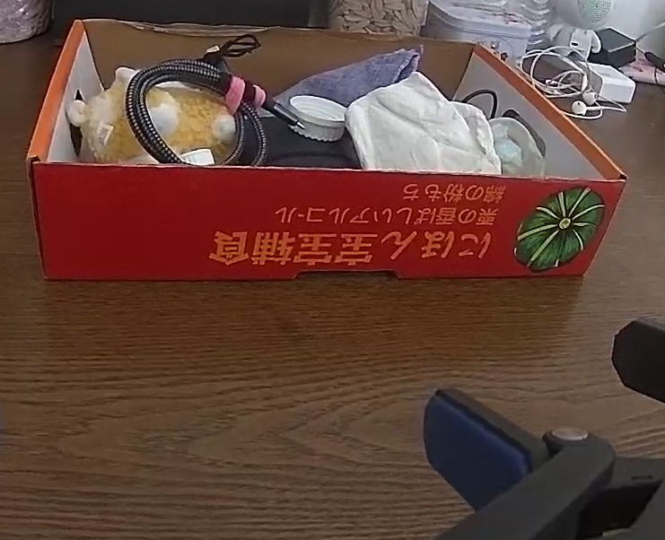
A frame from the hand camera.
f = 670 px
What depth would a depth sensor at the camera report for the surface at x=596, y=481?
About 0.086 metres

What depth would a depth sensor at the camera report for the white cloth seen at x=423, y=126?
About 0.390 metres

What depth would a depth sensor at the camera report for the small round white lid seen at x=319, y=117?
About 0.413 metres

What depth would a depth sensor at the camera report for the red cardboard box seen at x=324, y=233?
About 0.337 metres

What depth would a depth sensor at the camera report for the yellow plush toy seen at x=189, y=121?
About 0.372 metres

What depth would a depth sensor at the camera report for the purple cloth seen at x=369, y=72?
About 0.436 metres

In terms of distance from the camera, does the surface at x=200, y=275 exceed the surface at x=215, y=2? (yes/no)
No

